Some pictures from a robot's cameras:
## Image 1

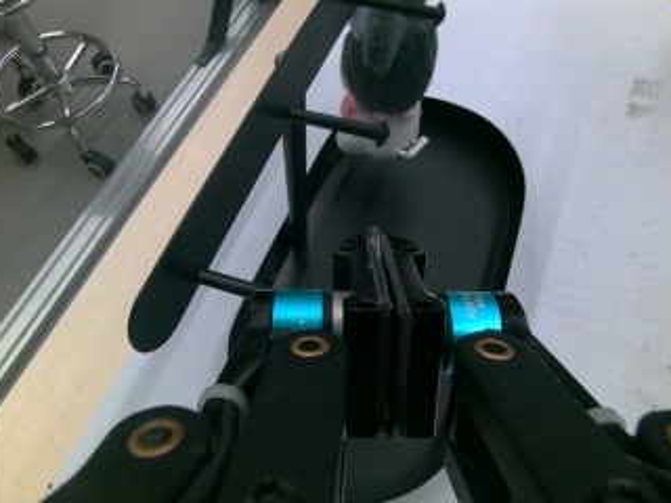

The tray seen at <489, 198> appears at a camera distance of 0.355 metres.
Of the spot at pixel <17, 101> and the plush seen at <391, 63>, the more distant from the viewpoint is the spot at pixel <17, 101>.
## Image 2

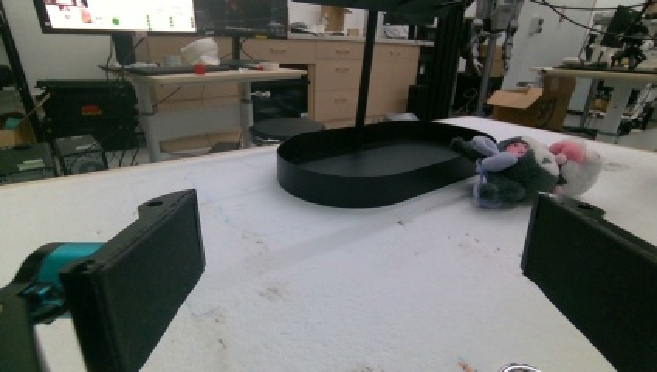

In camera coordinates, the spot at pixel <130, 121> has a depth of 2.378 metres.
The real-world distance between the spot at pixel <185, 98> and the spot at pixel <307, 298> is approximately 2.218 metres.
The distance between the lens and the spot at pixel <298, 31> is 2.804 metres.
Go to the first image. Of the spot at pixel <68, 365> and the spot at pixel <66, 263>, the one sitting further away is the spot at pixel <66, 263>.
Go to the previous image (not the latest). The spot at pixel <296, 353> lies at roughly 0.071 metres from the camera.
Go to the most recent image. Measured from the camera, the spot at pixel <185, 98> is 2.125 metres away.
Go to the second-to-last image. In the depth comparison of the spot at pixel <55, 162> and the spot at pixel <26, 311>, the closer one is the spot at pixel <26, 311>.
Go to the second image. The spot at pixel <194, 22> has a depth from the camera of 1.586 metres.
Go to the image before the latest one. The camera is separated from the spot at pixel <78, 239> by 1.064 metres.
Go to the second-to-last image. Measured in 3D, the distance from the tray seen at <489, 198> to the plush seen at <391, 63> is 0.150 metres.
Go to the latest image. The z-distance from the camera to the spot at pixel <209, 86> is 2.134 metres.
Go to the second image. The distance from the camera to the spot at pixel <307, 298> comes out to 0.189 metres.
